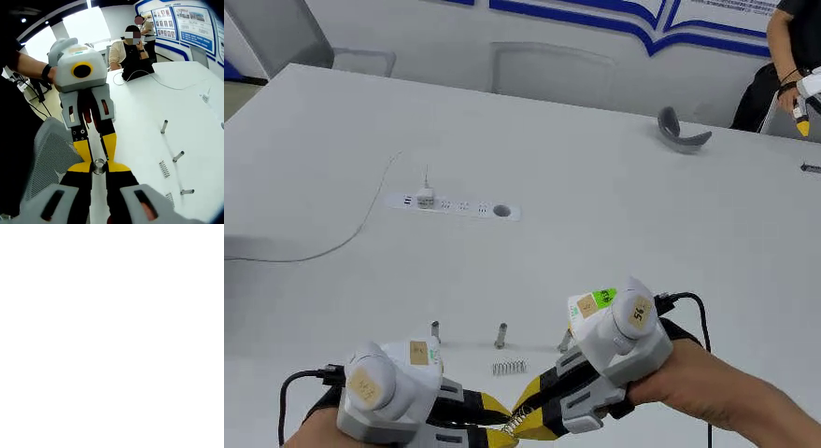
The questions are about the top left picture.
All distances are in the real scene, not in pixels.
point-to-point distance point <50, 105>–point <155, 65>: 96.6 in.
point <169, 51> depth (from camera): 89.3 in.
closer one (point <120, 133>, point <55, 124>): Point <55, 124>.
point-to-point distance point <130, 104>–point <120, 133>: 5.8 in.
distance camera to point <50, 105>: 85.6 in.
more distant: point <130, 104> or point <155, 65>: Point <155, 65>.
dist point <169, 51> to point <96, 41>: 111.8 in.
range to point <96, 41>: 131.4 in.
